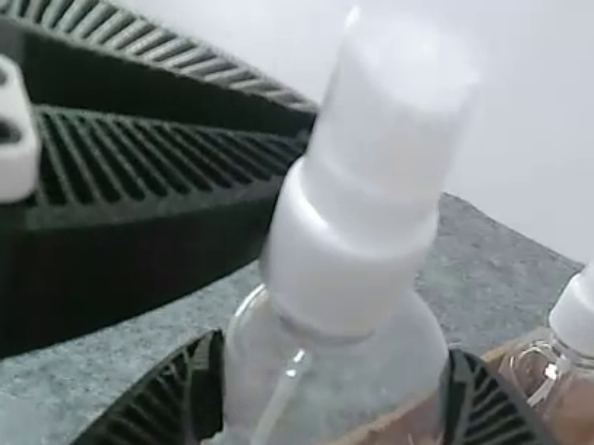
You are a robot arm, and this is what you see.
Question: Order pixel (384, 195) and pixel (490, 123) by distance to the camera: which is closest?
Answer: Pixel (384, 195)

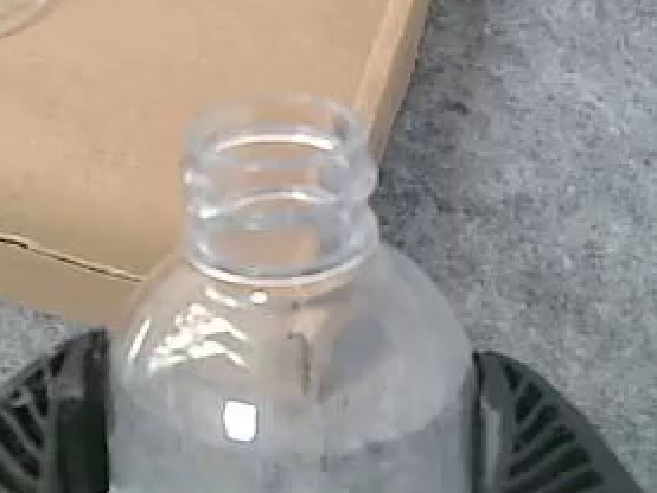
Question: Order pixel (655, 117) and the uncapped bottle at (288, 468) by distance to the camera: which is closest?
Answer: The uncapped bottle at (288, 468)

